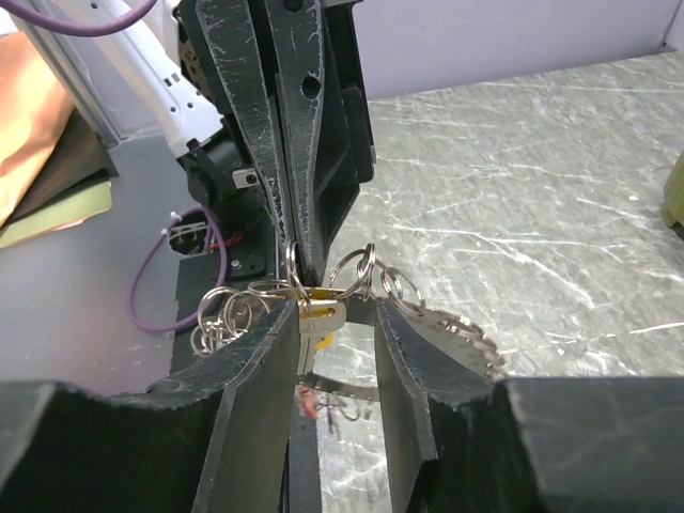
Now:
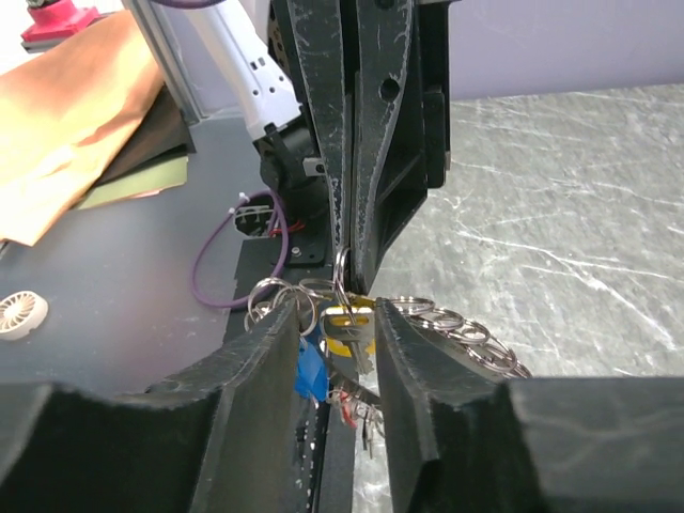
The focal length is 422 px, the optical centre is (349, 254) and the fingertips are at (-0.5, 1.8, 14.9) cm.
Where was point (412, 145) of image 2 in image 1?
[338, 142]
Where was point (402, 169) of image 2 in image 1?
[333, 165]
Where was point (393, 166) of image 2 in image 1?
[324, 163]
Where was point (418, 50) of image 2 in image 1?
[331, 49]
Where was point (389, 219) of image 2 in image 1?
[328, 216]
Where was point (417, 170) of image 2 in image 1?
[346, 165]
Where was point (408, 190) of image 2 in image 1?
[341, 187]
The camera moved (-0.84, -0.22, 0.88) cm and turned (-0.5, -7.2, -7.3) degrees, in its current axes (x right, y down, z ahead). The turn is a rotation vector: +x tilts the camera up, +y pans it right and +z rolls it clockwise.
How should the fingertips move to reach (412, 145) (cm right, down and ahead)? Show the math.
Same point in image 1: (338, 142)
Lens distortion: small
Without the rotation = (338, 142) rotated by (0.5, 7.2, 7.3) degrees = (406, 140)
Parallax in x = 406 - 412 = -6 px, too small to triangulate
Depth ≈ 19.8 cm
Right of the camera = (x - centre x) * depth / focal length = (412 - 349) * 19.8 / 422 = 3.0 cm
Down from the camera = (y - centre y) * depth / focal length = (145 - 254) * 19.8 / 422 = -5.1 cm
Offset = (right, down, depth) - fingertips = (3.0, -5.1, 19.8) - (-0.5, 1.8, 14.9) = (3.5, -6.9, 4.9) cm
Between the fingers? no
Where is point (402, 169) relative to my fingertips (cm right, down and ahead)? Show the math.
Same point in image 1: (333, 165)
Lens distortion: small
Without the rotation = (333, 165) rotated by (0.5, 7.2, 7.3) degrees = (398, 163)
Parallax in y = 163 - 169 = -6 px, too small to triangulate
Depth ≈ 19.1 cm
Right of the camera = (x - centre x) * depth / focal length = (402 - 349) * 19.1 / 422 = 2.4 cm
Down from the camera = (y - centre y) * depth / focal length = (169 - 254) * 19.1 / 422 = -3.8 cm
Offset = (right, down, depth) - fingertips = (2.4, -3.8, 19.1) - (-0.5, 1.8, 14.9) = (2.9, -5.6, 4.2) cm
Between the fingers? no
